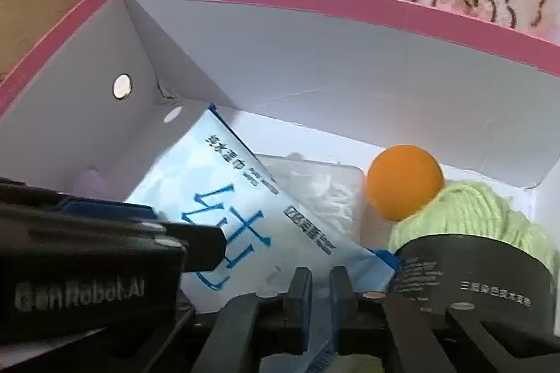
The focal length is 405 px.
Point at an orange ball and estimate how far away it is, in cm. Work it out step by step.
Pixel: (404, 185)
Edge pixels: (370, 206), (431, 155)
Size in pixels = sqrt((431 - 370)^2 + (206 - 155)^2) = 80 px
Actual size: about 3.8 cm
Distance = focal length * actual size / size in pixels = 405 * 3.8 / 80 = 19.2 cm
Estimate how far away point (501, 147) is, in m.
0.207
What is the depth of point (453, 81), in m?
0.183
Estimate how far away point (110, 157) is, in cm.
25.0
